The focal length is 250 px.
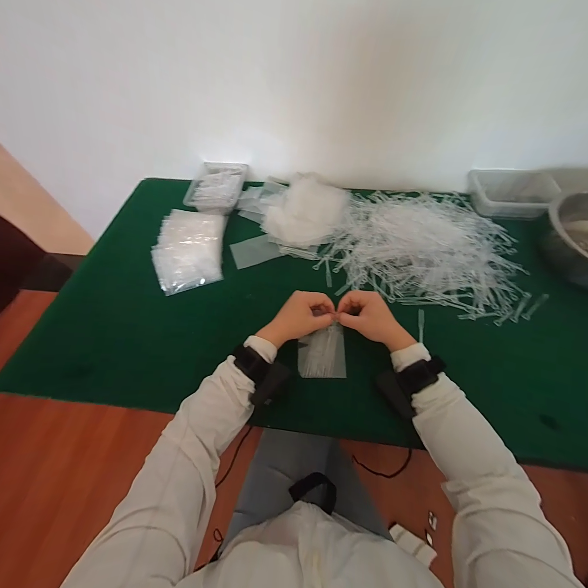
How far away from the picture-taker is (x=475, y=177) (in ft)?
2.020

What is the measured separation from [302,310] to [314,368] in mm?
102

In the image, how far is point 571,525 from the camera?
0.872m

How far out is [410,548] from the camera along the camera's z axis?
2.656 ft

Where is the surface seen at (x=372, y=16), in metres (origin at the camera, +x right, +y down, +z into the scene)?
(0.204, -0.728, 0.655)

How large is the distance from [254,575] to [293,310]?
0.307 meters

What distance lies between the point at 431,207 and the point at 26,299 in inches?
74.71

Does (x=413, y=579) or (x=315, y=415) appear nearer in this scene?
(x=413, y=579)

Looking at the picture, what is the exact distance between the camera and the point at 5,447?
1.006 m

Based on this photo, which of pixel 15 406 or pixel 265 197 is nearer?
pixel 265 197

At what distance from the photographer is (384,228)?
1.808ft

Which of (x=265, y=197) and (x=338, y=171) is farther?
(x=338, y=171)

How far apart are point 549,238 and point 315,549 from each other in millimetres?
695

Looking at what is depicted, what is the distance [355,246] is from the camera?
564mm

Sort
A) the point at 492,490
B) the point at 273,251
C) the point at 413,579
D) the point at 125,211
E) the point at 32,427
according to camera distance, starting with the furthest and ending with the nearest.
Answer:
the point at 32,427 > the point at 125,211 > the point at 273,251 > the point at 492,490 > the point at 413,579

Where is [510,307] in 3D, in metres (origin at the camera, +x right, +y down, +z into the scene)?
(0.416, 0.026, 0.480)

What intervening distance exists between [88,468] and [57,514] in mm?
161

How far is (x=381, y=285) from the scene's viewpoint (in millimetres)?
520

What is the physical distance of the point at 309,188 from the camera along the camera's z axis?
25.26 inches

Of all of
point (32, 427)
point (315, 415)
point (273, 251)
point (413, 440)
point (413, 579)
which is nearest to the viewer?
point (413, 579)

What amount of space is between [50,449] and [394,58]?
180.8cm

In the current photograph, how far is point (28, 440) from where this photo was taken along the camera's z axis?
1.017 meters

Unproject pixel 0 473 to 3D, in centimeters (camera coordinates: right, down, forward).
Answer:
(-114.2, 69.8, 97.5)
